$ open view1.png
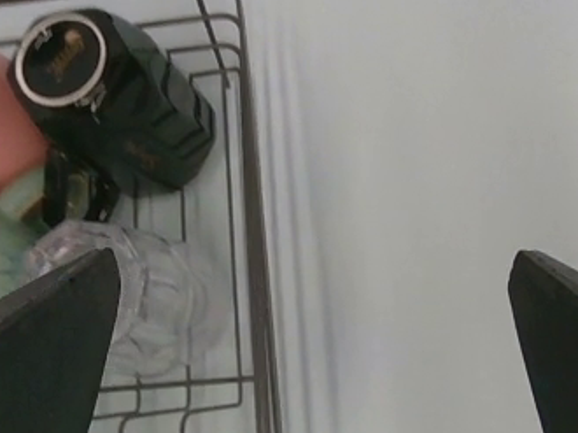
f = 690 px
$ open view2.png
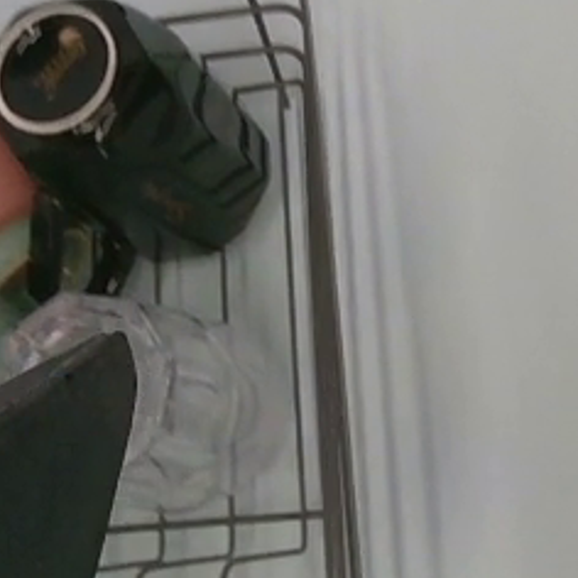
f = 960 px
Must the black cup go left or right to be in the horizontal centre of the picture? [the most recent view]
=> Right.
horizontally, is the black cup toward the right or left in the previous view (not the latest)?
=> Left.
